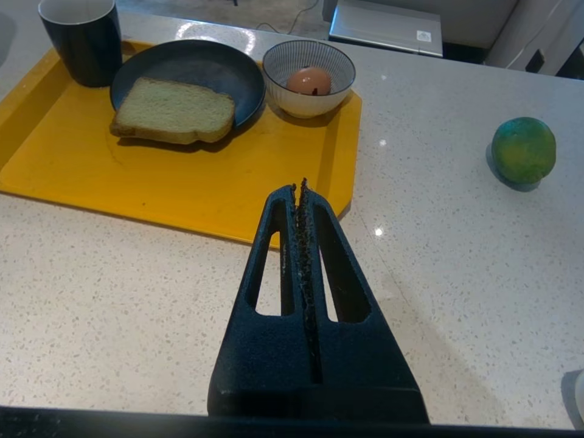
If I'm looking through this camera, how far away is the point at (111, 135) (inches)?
18.3 inches.
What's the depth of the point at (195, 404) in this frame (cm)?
30.9 centimeters.
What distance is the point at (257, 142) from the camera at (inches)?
18.9 inches.
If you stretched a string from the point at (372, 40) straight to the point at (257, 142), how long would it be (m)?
1.375 meters.
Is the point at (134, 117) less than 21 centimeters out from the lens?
No.
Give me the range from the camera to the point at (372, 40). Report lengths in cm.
163.8 centimeters.
